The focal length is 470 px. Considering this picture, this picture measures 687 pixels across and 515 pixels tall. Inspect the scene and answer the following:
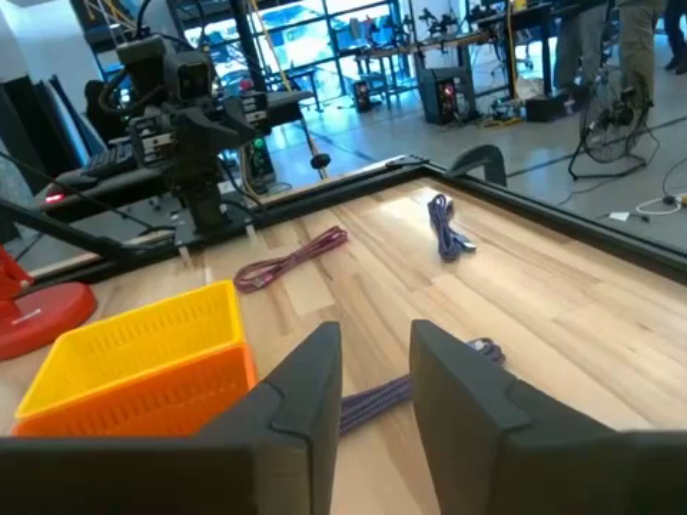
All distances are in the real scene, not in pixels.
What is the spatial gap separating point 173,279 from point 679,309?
568 mm

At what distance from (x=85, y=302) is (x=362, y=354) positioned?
1.333 ft

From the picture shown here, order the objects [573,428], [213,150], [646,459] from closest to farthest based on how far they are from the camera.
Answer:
[646,459] < [573,428] < [213,150]

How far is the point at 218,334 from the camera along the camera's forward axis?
418 millimetres

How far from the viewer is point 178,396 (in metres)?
0.306

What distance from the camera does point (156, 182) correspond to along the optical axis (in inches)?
45.30

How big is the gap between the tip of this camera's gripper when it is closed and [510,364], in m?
0.263

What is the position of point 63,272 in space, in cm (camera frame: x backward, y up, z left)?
(-72.8, -2.4, 44.7)

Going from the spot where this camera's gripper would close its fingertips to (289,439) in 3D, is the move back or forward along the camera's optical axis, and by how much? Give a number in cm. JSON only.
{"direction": "back", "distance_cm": 5.5}

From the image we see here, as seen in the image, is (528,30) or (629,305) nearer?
(629,305)

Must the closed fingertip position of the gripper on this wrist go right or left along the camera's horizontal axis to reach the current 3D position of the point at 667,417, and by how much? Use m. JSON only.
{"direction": "right", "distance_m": 0.180}

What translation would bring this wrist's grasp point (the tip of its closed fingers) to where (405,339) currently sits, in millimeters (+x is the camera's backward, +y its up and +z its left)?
(-285, -51, -44)

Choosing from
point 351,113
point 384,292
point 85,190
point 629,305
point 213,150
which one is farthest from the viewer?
point 351,113

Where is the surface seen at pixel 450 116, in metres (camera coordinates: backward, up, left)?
(-5.251, 1.587, -1.198)

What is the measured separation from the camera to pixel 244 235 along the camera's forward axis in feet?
2.405

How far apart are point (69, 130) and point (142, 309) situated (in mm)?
5858

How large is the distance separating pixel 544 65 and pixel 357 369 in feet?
16.616

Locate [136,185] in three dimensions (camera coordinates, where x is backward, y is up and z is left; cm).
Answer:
(-113.3, 17.8, 51.0)

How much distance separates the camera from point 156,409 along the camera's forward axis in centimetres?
30.5

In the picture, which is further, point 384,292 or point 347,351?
point 384,292

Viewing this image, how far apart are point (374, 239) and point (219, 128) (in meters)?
0.233

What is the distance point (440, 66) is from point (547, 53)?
134.1 cm

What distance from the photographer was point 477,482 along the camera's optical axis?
7.0 cm

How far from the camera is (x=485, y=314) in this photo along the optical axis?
1.321 ft

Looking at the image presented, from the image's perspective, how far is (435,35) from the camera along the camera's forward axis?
526.2 cm

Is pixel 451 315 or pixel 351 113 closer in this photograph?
pixel 451 315

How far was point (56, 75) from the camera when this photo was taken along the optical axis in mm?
5053
